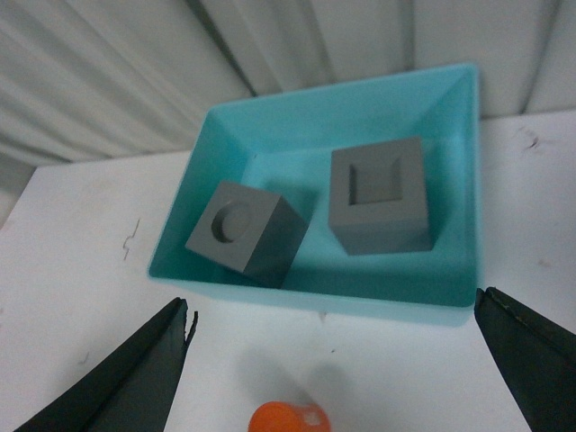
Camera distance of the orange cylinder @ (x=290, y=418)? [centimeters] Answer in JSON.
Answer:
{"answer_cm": 27.9}
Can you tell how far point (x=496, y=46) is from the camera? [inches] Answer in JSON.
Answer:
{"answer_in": 12.8}
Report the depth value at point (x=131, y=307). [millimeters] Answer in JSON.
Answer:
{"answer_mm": 503}
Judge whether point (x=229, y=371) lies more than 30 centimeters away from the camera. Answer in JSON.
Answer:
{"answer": true}
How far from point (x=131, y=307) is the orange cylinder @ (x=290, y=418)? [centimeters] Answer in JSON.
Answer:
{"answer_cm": 31.7}
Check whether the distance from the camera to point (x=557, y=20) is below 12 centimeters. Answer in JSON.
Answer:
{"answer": false}
